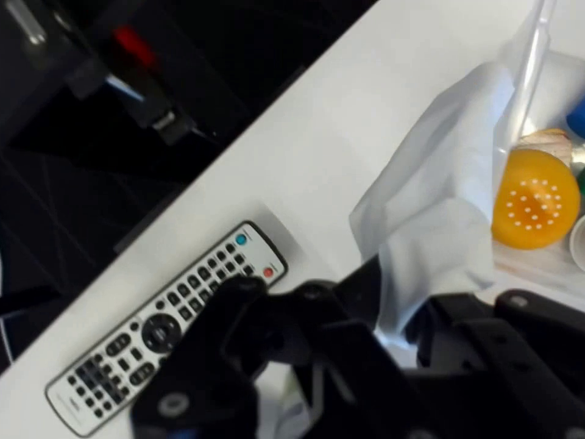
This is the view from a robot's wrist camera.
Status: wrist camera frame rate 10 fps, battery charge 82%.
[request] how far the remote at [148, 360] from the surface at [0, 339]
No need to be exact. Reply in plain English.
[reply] Approximately 116 cm.
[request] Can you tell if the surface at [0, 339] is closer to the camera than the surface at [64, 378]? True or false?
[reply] False.
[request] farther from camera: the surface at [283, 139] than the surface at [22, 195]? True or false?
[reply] False.
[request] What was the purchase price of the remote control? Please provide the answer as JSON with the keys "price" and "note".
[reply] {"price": null, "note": "The price cannot be determined from the photo."}
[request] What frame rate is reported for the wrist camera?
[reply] The reported wrist camera frame rate is 10 fps.
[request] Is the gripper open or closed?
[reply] The gripper is closed on a white cloth or tissue.
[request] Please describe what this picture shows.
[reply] A black robotic gripper holds a white cloth or tissue above a white table, on which there are a remote control and a group of small items, including one with a perforated yellow-orange top.
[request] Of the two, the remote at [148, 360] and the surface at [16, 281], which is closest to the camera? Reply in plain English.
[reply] Pretty sure it's the remote at [148, 360].
